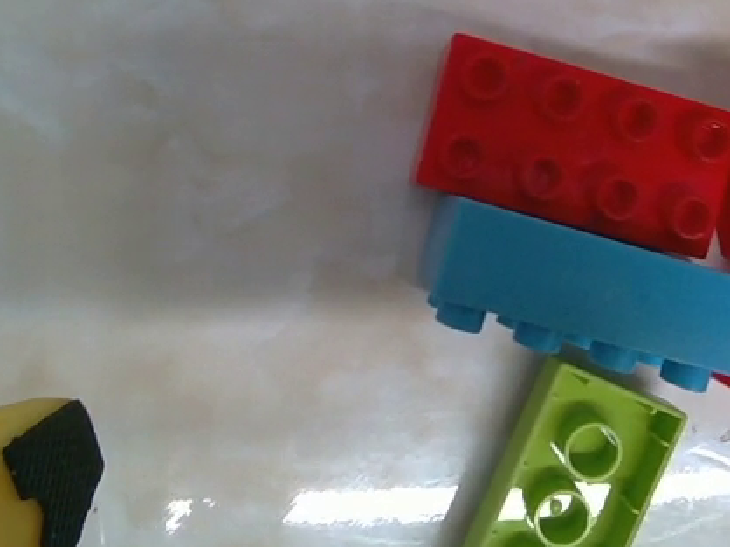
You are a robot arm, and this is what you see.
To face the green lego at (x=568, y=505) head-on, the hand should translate 31mm to the right and 59mm down.
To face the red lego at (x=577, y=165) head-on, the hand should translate 30mm to the right and 15mm up.
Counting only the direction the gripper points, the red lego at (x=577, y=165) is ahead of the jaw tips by 58mm.
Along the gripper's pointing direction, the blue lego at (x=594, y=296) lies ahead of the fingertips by 37mm.
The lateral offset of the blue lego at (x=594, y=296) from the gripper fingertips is 31mm to the right.
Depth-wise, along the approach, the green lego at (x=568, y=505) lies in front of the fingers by 37mm.
